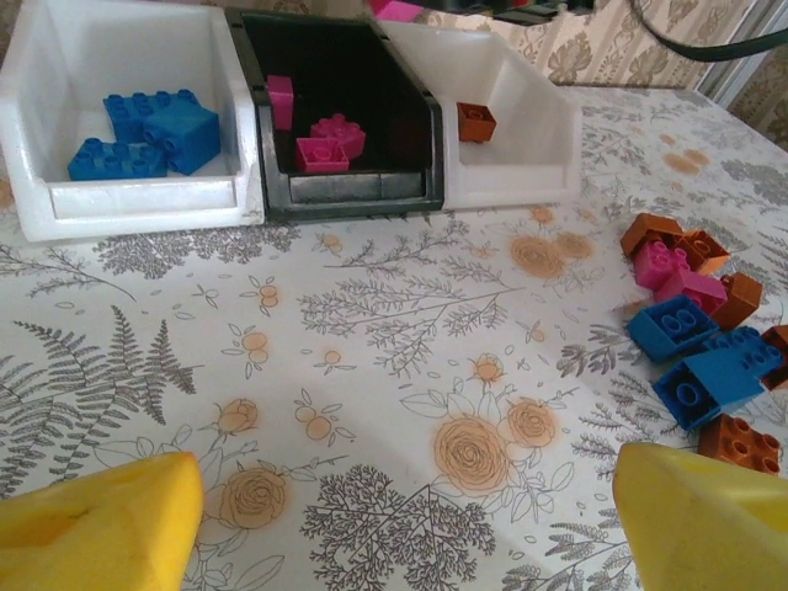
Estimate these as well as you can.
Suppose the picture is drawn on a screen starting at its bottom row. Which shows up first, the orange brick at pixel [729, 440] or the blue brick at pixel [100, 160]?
the orange brick
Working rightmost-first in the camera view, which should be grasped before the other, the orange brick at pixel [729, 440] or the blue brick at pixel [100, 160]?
the orange brick
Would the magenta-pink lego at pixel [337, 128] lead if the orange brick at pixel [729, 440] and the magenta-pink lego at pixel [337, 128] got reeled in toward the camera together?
no
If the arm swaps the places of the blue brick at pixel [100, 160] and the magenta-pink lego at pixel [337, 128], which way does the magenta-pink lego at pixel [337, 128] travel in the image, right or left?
left
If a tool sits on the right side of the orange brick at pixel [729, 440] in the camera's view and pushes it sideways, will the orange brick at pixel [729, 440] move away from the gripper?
no
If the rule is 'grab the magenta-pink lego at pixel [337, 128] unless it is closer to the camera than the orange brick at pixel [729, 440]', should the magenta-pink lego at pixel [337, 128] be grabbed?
yes
